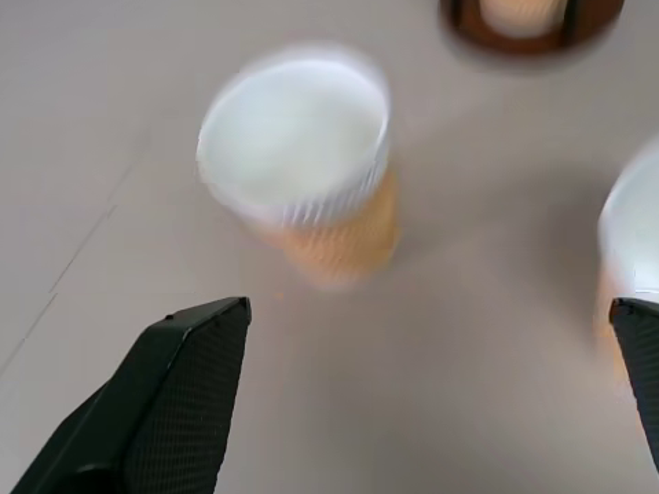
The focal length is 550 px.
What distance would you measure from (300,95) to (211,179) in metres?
0.053

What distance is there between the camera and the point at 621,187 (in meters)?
0.159

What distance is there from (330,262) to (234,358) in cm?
12.6

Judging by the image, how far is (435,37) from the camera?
31.7 centimetres

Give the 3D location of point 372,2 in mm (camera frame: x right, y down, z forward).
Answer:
(27, -153, 343)

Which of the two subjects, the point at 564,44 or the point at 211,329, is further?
the point at 564,44

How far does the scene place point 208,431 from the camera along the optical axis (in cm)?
8.1

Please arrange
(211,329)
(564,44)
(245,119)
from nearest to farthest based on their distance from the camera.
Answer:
(211,329), (245,119), (564,44)

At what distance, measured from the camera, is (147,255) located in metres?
0.299

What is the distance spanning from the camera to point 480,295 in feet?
0.780

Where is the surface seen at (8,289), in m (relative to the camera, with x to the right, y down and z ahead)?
(-0.180, 0.024, 0.315)

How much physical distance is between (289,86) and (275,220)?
0.064 meters

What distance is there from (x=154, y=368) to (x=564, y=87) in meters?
0.273

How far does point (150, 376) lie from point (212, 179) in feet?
0.473

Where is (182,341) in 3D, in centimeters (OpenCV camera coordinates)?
(-2.0, 1.3, 7.4)

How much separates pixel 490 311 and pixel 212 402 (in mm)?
174

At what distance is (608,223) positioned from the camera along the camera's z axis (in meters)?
0.163

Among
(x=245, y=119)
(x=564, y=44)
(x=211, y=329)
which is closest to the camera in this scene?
(x=211, y=329)

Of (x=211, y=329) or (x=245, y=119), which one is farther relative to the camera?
(x=245, y=119)

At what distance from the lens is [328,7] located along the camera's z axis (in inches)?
13.84

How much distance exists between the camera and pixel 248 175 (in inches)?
8.98

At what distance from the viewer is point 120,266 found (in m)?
0.301
